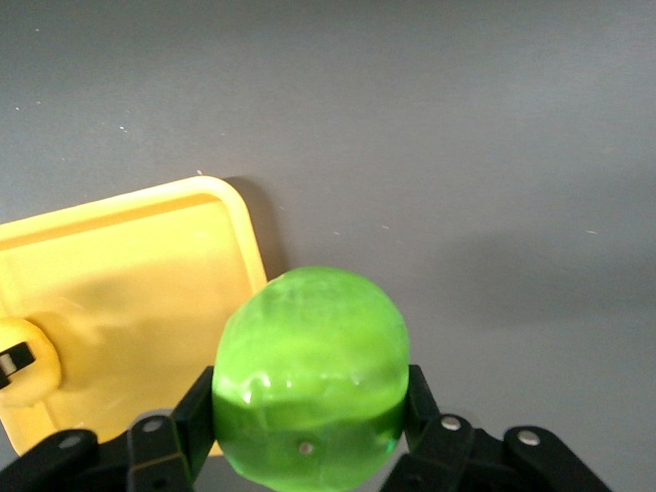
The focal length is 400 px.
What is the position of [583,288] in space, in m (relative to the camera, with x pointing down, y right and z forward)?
(0.034, 0.212, 0.329)

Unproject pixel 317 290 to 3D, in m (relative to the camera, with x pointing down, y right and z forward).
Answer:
(0.016, -0.005, 0.150)

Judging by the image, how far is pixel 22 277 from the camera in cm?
39.9

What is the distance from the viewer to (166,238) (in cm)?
36.6

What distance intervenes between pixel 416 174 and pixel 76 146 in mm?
305

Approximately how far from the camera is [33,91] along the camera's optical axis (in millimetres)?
351

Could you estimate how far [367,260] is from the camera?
1.142ft

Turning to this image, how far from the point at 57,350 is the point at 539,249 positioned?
1.579ft

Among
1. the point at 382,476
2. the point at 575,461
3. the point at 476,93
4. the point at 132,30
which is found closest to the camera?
the point at 575,461

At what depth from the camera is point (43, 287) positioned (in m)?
0.398

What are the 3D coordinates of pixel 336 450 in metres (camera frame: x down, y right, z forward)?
(0.064, 0.002, 0.124)

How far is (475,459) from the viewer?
102mm

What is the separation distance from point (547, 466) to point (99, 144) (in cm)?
39.6

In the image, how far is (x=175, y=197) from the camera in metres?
0.331

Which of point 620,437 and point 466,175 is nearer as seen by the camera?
point 466,175

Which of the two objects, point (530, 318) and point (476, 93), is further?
point (530, 318)

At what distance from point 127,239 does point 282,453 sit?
314 millimetres

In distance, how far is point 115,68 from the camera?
0.336m

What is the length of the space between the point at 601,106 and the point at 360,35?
7.46 inches

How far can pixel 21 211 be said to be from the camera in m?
0.382

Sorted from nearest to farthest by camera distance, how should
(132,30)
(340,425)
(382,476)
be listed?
1. (340,425)
2. (132,30)
3. (382,476)

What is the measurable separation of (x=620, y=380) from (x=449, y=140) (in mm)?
259

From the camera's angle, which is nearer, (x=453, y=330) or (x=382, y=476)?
(x=453, y=330)
